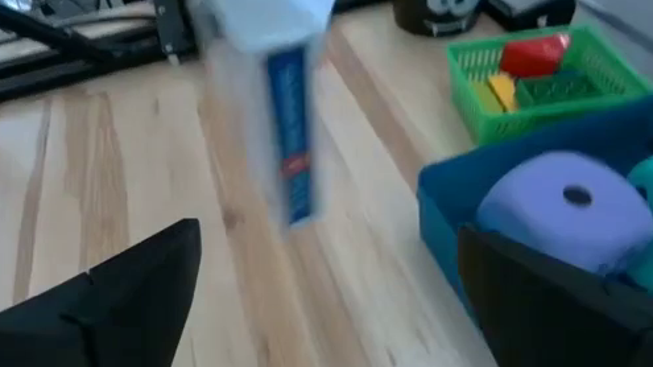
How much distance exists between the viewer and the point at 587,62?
0.454 m

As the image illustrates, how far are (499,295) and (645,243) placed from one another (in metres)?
0.258

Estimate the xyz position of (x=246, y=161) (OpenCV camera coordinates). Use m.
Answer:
(-0.084, -0.023, 0.437)

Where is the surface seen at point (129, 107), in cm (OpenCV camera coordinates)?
(-24.0, -9.3, 50.0)

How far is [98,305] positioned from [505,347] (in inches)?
3.05

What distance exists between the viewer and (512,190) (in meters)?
0.302

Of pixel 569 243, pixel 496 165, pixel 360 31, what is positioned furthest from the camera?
pixel 360 31

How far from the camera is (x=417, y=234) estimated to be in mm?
379

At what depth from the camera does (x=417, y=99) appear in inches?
19.13

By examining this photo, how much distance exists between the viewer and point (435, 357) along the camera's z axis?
1.036 feet

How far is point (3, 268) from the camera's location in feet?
1.207

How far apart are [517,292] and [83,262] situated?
385 mm

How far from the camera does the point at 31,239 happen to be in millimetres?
386

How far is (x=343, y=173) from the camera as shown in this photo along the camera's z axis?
0.424 m

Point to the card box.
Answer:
[277,71]

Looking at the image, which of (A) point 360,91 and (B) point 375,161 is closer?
(B) point 375,161

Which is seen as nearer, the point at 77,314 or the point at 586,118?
the point at 77,314

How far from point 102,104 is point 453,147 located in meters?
0.415
